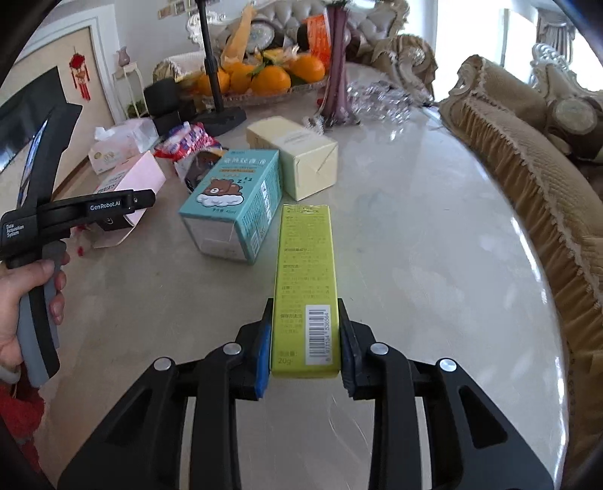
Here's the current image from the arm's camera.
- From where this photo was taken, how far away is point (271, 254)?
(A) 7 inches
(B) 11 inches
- A
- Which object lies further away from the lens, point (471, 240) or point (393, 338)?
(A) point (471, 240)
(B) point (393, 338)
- A
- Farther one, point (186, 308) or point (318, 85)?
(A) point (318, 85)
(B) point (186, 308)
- A
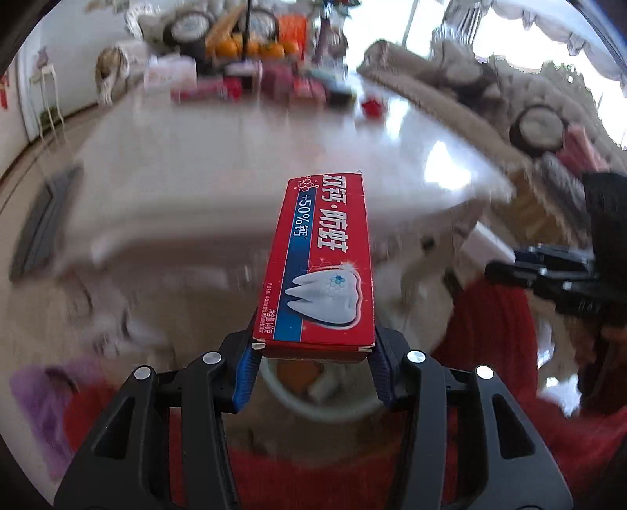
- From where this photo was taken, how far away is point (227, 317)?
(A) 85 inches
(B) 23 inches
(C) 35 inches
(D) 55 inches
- B
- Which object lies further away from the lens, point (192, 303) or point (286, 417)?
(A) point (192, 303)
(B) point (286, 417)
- A
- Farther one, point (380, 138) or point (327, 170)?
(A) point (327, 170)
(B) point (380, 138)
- B
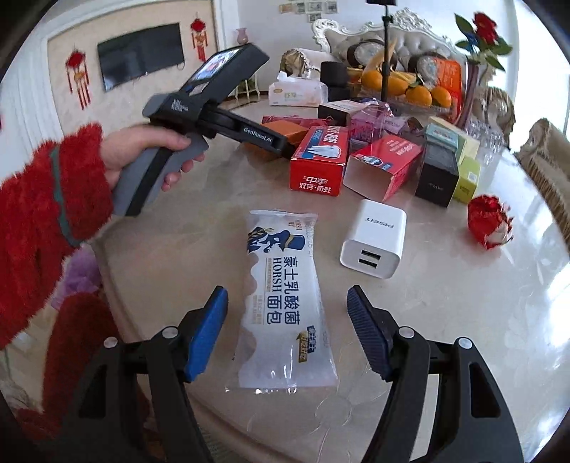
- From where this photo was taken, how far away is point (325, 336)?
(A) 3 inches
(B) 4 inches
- B
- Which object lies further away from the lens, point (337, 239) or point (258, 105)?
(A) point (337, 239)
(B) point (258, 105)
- B
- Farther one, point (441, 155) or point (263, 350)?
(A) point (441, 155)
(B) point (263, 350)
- A
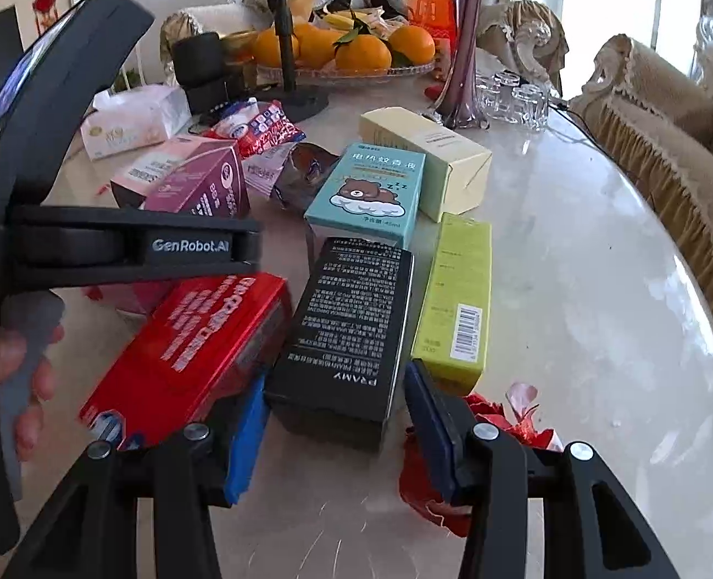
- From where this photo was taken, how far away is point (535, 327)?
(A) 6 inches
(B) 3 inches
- A
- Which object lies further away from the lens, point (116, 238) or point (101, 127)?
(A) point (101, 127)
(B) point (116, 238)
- A
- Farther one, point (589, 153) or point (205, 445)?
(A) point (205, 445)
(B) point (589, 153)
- B
